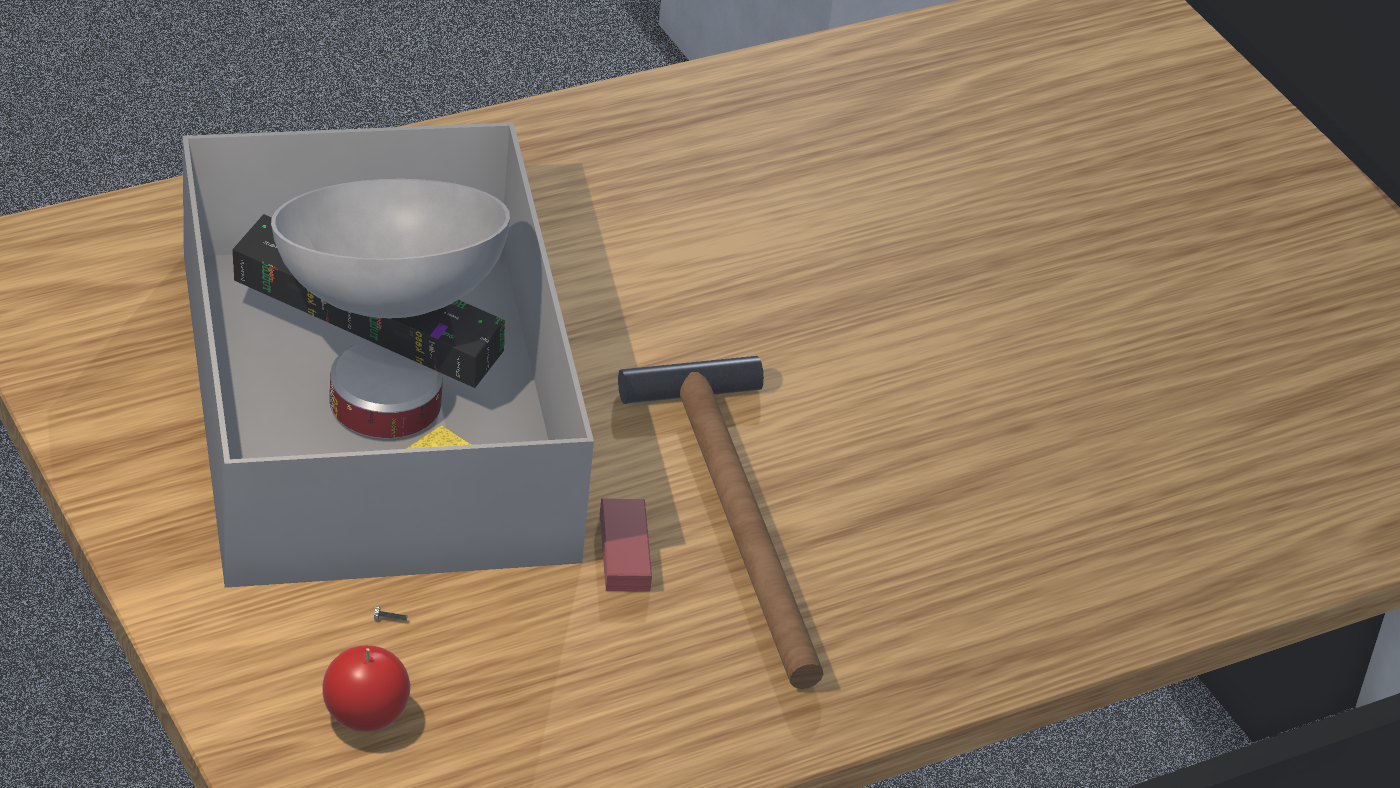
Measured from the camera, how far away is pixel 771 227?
108.51 inches

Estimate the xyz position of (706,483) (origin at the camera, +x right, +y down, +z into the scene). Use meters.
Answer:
(0.005, 0.068, 2.510)

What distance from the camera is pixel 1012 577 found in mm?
2463

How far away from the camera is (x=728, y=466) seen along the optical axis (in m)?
2.488

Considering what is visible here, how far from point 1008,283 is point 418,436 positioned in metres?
0.527

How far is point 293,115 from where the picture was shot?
4021mm

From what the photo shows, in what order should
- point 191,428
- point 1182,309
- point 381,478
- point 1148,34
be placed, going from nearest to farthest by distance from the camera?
point 381,478
point 191,428
point 1182,309
point 1148,34

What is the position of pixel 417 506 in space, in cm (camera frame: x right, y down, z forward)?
(-20.1, 8.0, 236.2)

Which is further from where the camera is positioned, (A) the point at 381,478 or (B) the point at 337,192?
(B) the point at 337,192

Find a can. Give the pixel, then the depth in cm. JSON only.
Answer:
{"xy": [383, 392], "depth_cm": 249.7}

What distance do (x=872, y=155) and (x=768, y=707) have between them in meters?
0.669

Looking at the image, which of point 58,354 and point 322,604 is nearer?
point 322,604

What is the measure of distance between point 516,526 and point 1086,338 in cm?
54.9

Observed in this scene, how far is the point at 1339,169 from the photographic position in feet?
9.492

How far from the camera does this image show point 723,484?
2479 millimetres

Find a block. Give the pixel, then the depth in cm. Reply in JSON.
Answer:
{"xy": [625, 545], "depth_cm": 242.4}

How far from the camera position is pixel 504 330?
2521 mm

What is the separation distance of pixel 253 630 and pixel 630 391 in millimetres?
373

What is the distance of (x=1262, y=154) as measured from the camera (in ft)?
9.513
